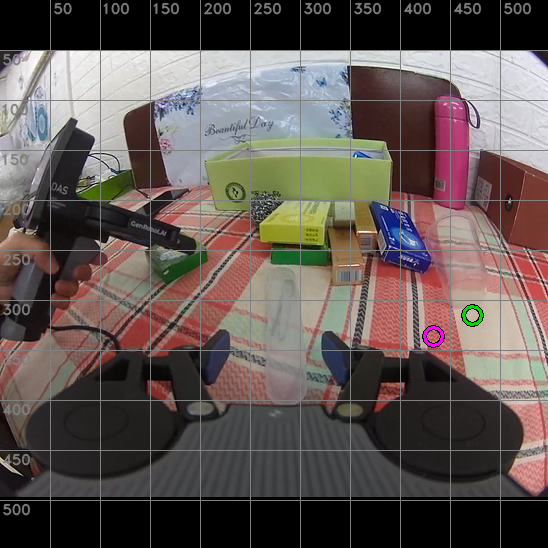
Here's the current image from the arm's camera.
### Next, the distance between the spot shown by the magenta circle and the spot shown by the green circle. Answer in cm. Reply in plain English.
approx 5.6 cm

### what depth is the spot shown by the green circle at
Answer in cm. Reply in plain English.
Around 18.4 cm.

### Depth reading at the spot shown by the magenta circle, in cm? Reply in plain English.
The camera is 17.7 cm from the spot shown by the magenta circle.

